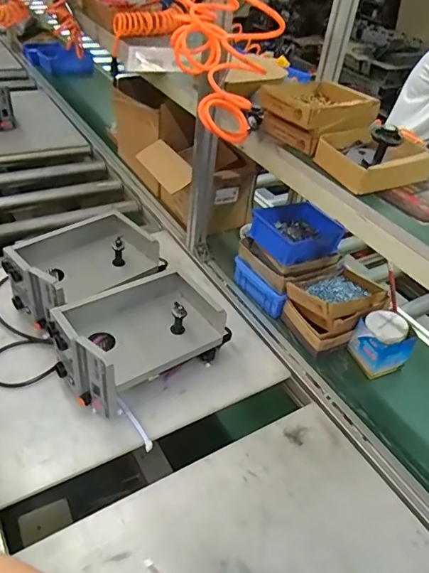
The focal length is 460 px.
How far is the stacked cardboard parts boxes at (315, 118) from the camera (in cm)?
90.9
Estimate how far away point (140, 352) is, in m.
0.82
